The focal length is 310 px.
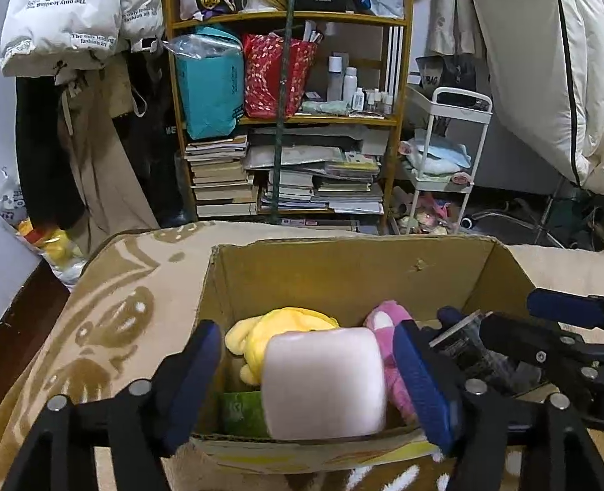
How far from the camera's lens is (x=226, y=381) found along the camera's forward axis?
219mm

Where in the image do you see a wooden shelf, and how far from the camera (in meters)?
[293, 119], 0.859 meters

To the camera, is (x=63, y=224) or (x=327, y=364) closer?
(x=327, y=364)

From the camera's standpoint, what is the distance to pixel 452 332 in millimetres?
169

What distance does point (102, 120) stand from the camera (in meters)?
0.701

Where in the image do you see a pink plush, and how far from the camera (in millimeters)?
[387,318], 232 millimeters

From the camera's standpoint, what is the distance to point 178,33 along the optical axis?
67.5 cm

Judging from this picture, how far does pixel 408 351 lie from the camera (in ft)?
0.319

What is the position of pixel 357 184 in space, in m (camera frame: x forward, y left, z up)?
(1.034, -0.189, 0.207)

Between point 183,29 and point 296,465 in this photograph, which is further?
point 183,29

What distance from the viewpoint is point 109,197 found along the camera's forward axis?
2.754ft

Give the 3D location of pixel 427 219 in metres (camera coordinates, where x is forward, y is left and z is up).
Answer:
(0.997, -0.430, 0.090)

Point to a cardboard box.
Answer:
(351,251)

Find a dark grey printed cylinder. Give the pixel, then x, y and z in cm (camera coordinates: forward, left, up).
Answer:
(463, 344), at (16.2, -9.7, -6.0)

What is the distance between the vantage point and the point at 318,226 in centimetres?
109.4

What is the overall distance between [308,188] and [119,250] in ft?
2.295

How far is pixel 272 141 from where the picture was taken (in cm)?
95.1

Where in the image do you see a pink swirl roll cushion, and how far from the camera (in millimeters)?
[325, 384], 112 millimeters

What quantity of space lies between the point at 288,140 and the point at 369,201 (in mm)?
349

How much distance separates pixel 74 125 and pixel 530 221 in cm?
164.6

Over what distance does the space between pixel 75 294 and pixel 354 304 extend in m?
0.372

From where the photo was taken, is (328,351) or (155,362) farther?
(155,362)

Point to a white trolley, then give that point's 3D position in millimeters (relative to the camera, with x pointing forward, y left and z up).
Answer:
[447,158], at (825, -432, 260)
